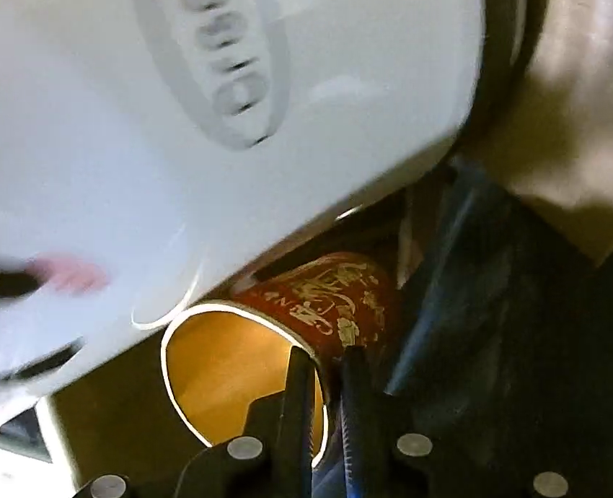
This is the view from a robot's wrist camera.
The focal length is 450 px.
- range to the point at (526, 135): 16 cm
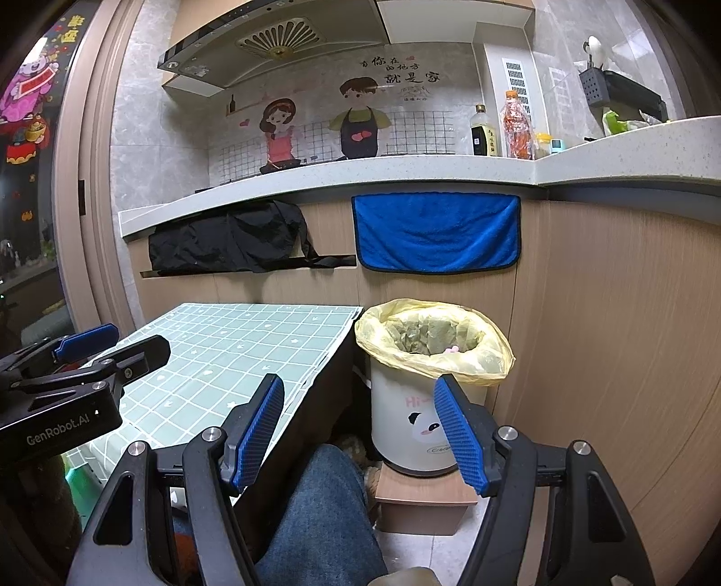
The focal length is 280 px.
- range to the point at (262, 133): 110 cm
